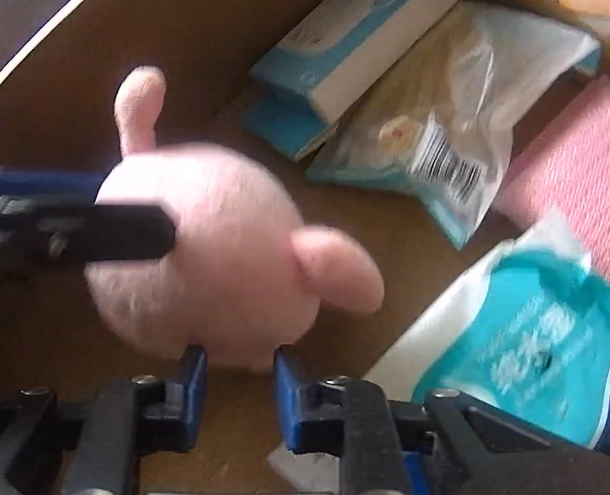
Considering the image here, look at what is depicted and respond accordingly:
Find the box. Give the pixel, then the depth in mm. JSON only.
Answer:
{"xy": [71, 57], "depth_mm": 188}

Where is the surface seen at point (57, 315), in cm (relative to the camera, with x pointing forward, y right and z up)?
(25.5, -14.0, -3.9)

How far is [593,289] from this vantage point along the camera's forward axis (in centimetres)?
16.1

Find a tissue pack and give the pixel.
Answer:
(541, 354)

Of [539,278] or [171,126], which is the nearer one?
[539,278]

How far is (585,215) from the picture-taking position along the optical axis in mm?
185

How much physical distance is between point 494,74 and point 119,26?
177mm

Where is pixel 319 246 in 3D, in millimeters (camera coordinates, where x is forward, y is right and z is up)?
(156, 5, 0)

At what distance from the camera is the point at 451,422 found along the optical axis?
82 mm

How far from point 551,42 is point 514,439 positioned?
0.20 m

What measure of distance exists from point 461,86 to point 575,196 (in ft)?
0.25

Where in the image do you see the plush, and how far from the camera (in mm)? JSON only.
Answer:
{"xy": [211, 241], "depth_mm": 147}

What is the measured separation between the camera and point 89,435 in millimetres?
70

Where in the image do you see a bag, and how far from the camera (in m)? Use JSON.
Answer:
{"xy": [435, 128], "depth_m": 0.217}

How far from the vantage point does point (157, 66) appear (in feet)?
0.72

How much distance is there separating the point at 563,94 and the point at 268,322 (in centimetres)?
17.7

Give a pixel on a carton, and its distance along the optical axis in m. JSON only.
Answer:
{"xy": [364, 34], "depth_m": 0.224}

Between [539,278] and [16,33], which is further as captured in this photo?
[16,33]

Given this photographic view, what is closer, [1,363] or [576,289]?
[576,289]

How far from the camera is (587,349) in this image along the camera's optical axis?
0.16 m

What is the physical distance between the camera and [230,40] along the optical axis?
23.5cm

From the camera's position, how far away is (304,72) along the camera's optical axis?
229mm
